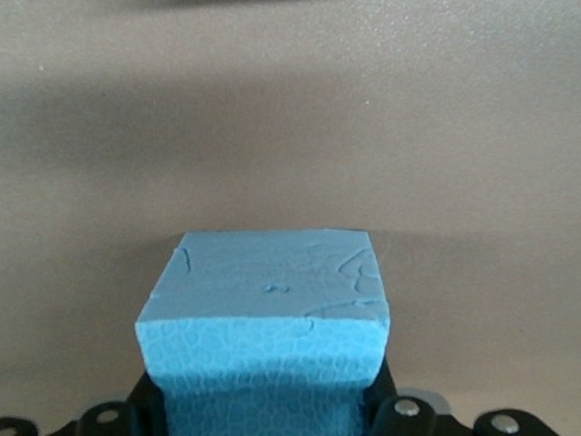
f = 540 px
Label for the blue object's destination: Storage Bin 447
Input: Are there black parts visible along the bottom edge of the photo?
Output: Yes, there are.
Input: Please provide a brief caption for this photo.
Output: Blue foam block above a plain greyish-brown surface
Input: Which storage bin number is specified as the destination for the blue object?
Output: The specified destination is Storage Bin 447.
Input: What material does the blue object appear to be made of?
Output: Foam.
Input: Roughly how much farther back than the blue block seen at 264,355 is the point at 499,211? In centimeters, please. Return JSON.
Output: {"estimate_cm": 4.4}
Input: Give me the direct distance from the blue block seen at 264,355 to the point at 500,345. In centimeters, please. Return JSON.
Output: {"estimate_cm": 9.9}
